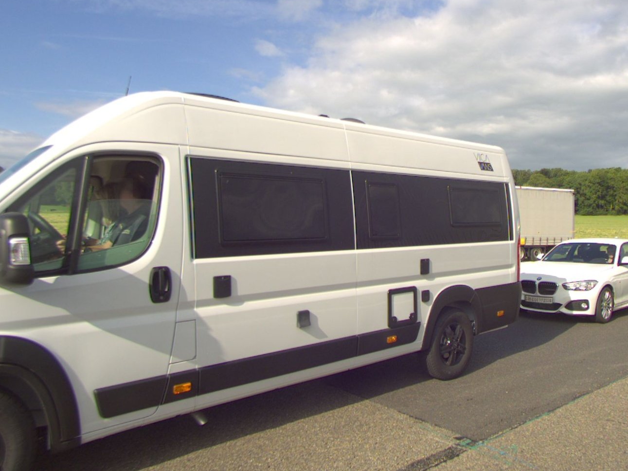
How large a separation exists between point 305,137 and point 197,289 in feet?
4.74

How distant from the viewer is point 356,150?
4.18 meters

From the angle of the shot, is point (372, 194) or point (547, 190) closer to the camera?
point (372, 194)

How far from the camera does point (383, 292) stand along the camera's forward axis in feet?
14.0

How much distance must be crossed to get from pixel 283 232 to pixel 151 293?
1.02 metres

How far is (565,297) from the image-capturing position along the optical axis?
7.83 metres

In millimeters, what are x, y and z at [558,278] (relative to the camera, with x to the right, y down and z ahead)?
(4183, 708, 7964)

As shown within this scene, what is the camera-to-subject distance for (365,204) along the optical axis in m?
4.10

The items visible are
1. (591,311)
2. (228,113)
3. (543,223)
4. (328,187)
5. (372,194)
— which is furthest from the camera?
(543,223)

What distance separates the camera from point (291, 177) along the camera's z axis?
3.76 metres

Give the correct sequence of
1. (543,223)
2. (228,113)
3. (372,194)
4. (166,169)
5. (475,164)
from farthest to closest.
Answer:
(543,223)
(475,164)
(372,194)
(228,113)
(166,169)

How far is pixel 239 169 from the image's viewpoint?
3.49 meters

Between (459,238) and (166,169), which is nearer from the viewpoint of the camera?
(166,169)

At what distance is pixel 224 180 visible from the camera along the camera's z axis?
3.46m

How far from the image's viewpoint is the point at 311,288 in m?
3.81

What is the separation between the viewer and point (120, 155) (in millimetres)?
3126

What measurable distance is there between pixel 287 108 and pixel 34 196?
7.86 ft

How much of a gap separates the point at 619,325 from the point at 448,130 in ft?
16.5

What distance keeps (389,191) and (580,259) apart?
20.2 feet

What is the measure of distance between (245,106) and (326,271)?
1365 millimetres

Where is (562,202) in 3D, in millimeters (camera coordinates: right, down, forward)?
(14278, -1846, 26692)

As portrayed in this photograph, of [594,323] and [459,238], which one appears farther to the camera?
[594,323]

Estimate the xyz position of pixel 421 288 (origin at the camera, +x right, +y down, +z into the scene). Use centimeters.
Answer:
(104, 49, 456)
